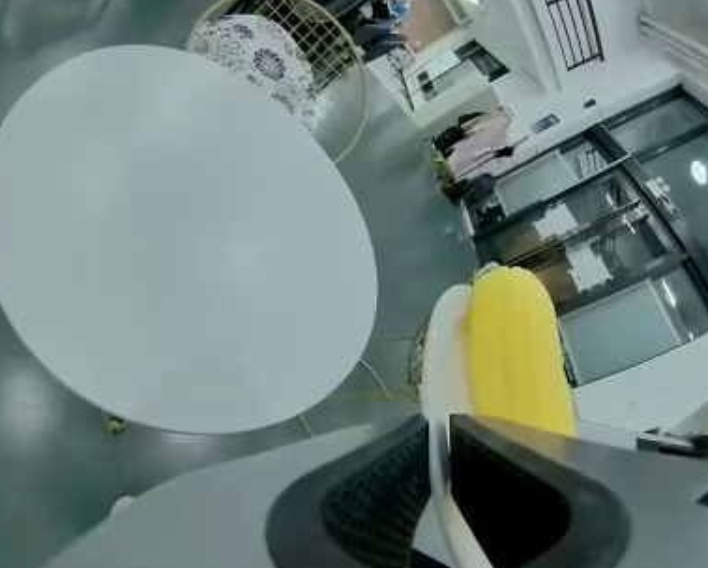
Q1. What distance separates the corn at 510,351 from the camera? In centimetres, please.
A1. about 11.9cm

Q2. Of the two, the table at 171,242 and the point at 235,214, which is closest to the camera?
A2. the table at 171,242

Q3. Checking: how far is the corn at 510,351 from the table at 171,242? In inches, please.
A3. about 11.3in

